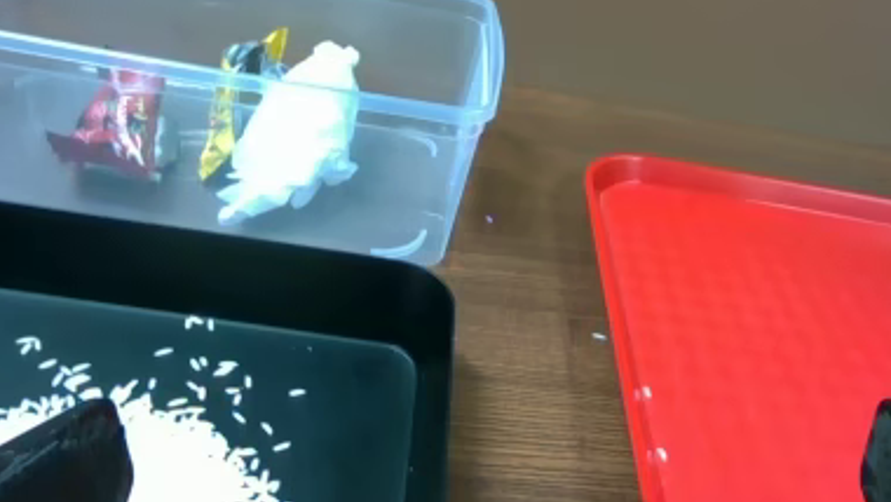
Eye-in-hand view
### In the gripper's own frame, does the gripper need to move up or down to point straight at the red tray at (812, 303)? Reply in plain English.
In the tool frame, the vertical direction toward the red tray at (812, 303) is down.

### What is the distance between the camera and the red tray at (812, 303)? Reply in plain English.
Relative to the camera, the red tray sits at a depth of 438 mm.

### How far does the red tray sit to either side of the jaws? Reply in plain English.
The side offset from the fingertips to the red tray works out to 179 mm to the right.

